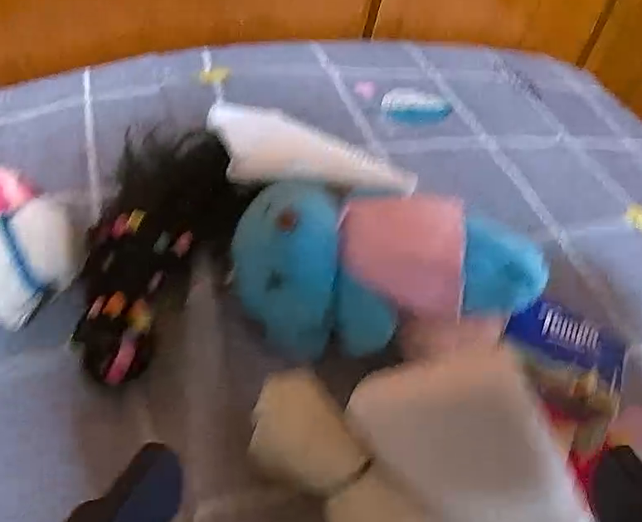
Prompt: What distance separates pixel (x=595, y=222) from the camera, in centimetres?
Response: 35.9 centimetres

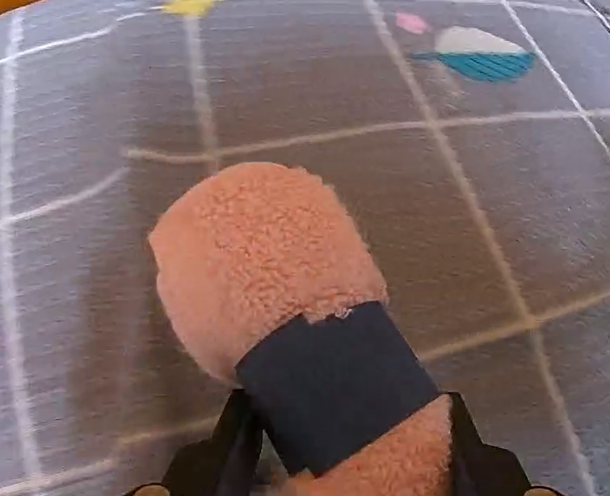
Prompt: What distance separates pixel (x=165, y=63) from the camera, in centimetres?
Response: 22.5 centimetres

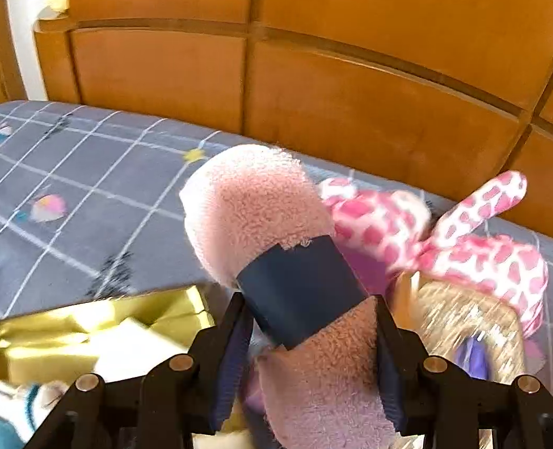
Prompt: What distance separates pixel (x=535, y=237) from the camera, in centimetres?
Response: 38.2 centimetres

